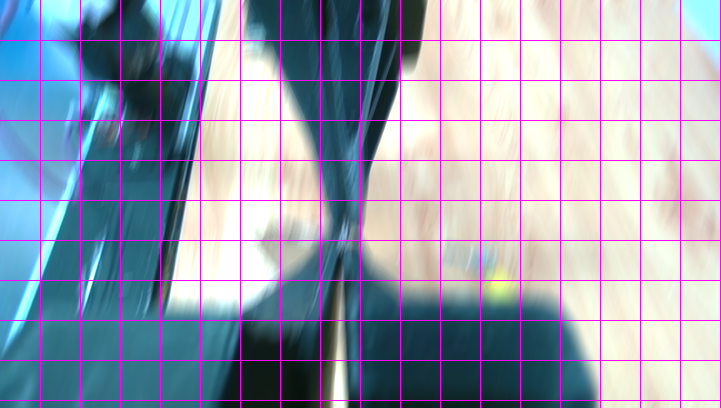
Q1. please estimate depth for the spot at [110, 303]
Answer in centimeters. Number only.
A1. 36.2

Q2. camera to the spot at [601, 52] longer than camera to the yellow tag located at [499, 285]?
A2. yes

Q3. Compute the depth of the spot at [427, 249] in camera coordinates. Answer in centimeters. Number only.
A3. 38.1

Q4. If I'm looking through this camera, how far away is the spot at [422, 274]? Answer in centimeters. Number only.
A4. 36.9

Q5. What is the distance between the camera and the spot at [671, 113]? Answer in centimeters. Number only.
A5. 45.7

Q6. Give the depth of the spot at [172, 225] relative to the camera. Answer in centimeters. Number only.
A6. 40.7

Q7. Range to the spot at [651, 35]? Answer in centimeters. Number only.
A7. 52.3

